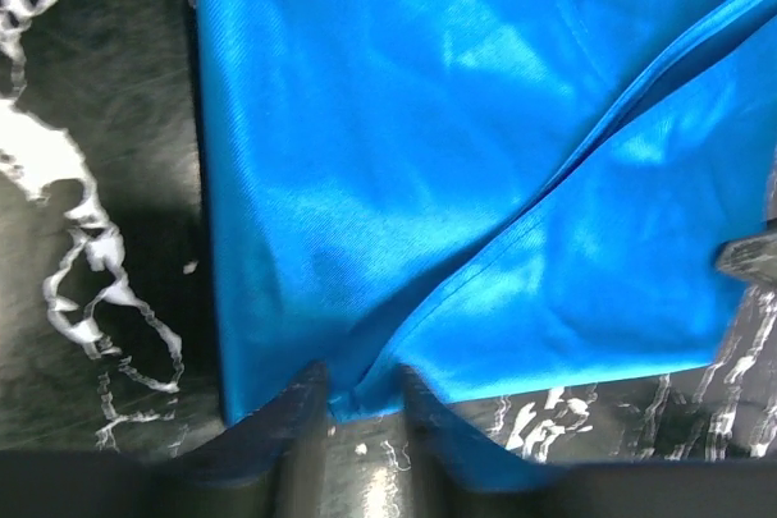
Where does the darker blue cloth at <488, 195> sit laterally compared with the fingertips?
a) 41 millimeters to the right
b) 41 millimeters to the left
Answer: a)
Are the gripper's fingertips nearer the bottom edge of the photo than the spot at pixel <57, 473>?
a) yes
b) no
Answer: b)
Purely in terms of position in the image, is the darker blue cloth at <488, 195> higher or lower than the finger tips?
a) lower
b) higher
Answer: b)
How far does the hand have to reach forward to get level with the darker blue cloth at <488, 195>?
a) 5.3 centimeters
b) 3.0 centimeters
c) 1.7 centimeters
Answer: a)
